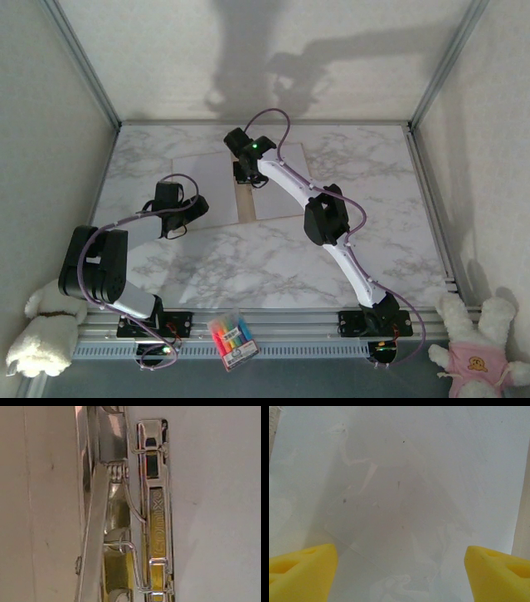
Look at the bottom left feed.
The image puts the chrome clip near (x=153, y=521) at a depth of 5.5 inches.
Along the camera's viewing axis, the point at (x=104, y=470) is 5.2 inches out.
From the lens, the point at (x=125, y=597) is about 5.6 inches away.
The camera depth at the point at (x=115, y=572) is 5.5 inches.
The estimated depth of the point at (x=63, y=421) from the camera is 5.4 inches.
